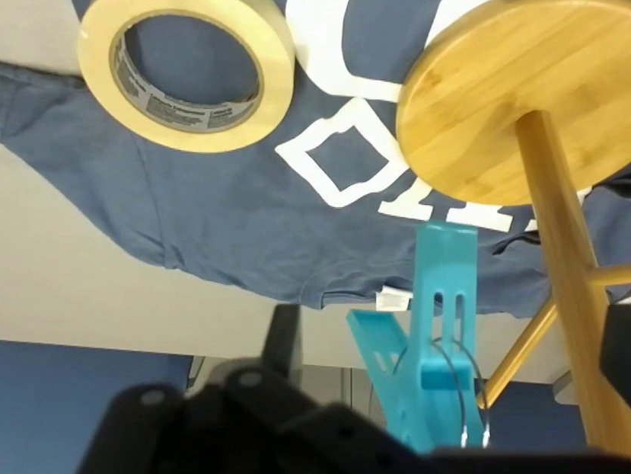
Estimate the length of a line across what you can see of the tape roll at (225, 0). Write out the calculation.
Actual size ≈ 11.5 cm
Edge pixels: (80, 64), (294, 64)
Size in the image = 294 − 80 = 214 px
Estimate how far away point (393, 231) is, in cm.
44.9
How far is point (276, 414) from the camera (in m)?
0.103
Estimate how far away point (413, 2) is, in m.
0.286
